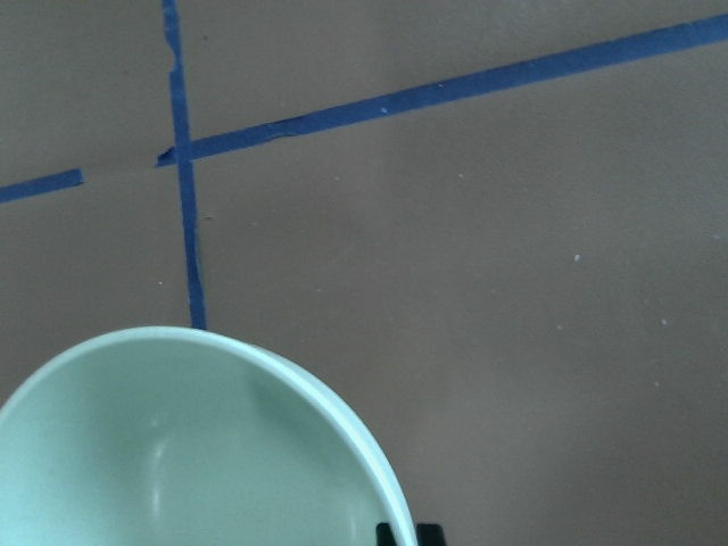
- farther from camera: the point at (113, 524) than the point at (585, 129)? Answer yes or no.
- No
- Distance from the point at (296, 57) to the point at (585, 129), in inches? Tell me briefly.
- Approximately 5.6in.
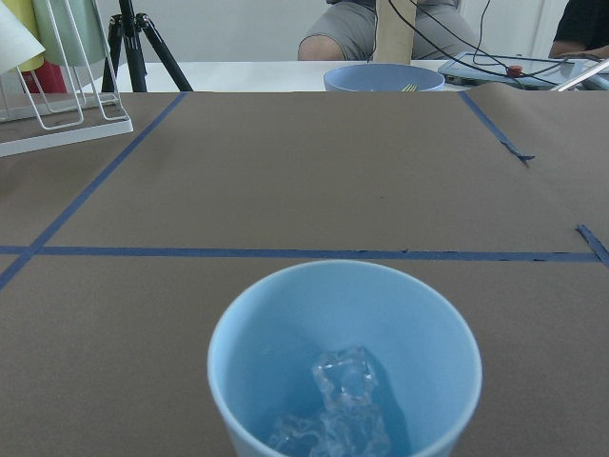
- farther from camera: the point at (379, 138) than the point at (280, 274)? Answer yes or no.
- Yes
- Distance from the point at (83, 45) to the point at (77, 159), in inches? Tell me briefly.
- Approximately 5.5in.
